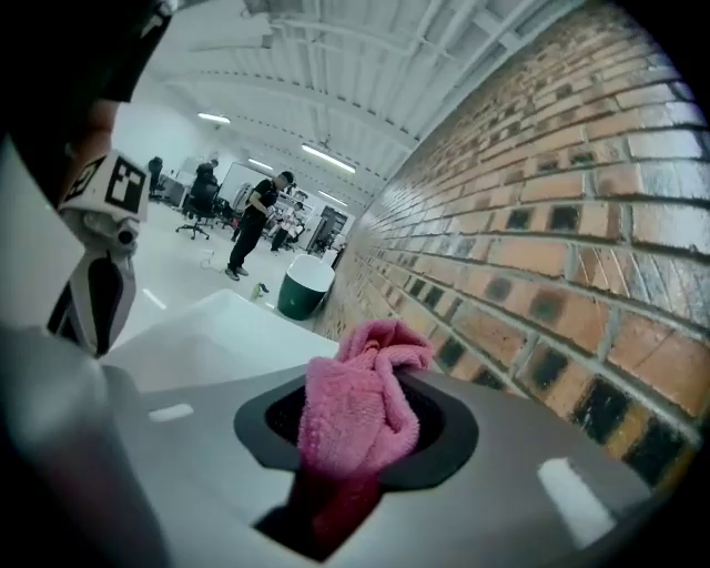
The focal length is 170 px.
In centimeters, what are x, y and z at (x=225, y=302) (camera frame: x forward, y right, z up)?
(46.2, -42.6, -6.9)

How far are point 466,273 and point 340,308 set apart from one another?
1.020 meters

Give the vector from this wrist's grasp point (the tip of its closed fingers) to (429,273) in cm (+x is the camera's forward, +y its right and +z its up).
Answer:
(28.3, 18.6, 7.2)

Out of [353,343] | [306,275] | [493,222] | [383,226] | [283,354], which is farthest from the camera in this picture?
[306,275]

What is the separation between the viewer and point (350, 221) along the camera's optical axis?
457.6 centimetres

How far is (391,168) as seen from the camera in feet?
9.617

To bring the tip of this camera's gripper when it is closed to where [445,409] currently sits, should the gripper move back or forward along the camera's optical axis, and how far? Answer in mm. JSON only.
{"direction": "back", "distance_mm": 52}

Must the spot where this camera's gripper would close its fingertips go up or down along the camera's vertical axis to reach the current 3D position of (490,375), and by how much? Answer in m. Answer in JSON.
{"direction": "down", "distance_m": 0.061}

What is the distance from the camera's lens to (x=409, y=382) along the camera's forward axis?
0.075 meters

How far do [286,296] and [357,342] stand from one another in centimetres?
219.0

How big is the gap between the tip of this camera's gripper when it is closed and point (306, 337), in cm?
49.4

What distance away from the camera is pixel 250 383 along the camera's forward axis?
0.063 m

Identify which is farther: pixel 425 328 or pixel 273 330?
pixel 273 330

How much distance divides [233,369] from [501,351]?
0.525m

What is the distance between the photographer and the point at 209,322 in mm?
369

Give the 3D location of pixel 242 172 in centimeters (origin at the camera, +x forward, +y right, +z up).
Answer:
(314.2, -274.2, 260.7)

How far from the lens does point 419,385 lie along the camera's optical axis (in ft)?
0.236

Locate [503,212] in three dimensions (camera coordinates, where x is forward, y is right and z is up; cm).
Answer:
(23.5, 26.7, 12.5)

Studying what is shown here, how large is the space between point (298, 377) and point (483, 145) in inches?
26.90

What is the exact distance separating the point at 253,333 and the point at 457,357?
51.1 centimetres

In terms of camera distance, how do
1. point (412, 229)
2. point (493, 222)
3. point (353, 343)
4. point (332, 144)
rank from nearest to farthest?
1. point (353, 343)
2. point (493, 222)
3. point (412, 229)
4. point (332, 144)

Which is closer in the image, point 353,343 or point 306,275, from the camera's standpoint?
point 353,343

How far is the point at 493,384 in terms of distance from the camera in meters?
0.146

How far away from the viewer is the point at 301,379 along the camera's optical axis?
0.076 m

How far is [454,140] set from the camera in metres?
0.595

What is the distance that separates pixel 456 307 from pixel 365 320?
417 millimetres

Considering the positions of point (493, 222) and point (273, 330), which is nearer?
point (493, 222)
